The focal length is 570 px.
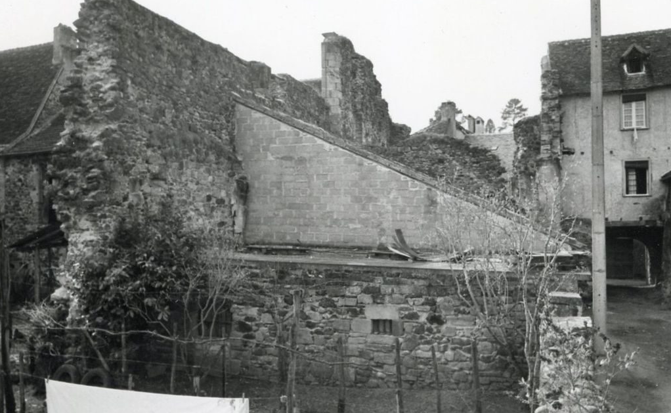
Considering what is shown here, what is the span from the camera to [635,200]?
20.3 metres

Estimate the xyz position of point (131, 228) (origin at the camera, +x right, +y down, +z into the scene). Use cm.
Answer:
(-361, 40, 1002)

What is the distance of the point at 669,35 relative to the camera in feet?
71.3

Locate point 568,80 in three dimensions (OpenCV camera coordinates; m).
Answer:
(8.61, -4.66, 21.32)

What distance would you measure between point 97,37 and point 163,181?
9.08 feet

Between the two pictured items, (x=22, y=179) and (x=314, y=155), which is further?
(x=22, y=179)

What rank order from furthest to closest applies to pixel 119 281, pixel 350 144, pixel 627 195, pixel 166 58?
pixel 627 195, pixel 350 144, pixel 166 58, pixel 119 281

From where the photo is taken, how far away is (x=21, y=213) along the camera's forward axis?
58.4 feet

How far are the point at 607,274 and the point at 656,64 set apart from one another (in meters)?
11.4

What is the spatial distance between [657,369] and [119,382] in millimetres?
9651

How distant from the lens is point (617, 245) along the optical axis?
2847 centimetres

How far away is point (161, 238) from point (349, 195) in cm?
405

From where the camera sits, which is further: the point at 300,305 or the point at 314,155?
the point at 314,155

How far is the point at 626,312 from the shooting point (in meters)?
16.8

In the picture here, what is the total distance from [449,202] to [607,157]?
41.5 feet

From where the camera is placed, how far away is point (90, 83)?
993 cm

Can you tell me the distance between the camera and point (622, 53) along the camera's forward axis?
849 inches

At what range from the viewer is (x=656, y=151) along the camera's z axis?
2025 cm

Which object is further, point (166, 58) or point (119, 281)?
point (166, 58)

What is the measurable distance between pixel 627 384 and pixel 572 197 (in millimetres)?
11477

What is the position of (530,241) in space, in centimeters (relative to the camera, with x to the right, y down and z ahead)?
(316, 57, 927)

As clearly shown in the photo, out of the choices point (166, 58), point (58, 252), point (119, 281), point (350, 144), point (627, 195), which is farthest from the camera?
point (627, 195)

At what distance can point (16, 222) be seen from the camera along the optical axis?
17.8m
